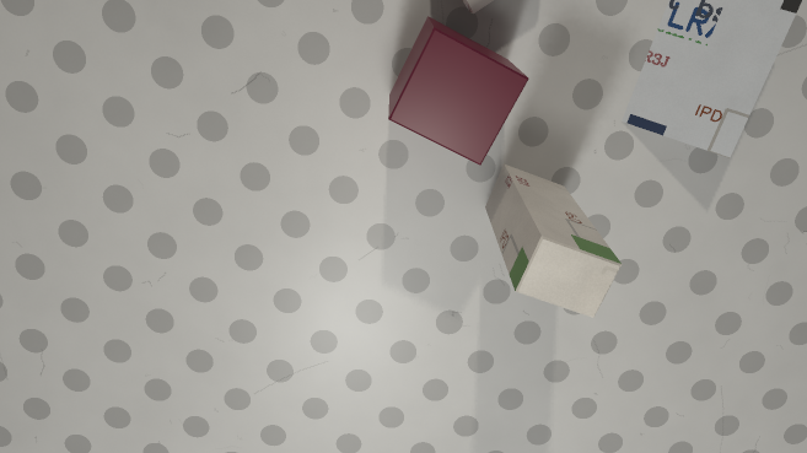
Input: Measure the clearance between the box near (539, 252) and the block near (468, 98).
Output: 25mm
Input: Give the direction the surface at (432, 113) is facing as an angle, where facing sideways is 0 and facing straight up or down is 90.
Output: 90 degrees
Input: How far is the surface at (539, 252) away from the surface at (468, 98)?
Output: 70mm
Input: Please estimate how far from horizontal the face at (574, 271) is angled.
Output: 0 degrees
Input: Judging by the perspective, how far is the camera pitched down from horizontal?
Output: 70 degrees
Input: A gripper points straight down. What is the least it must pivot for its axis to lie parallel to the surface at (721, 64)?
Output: 67 degrees
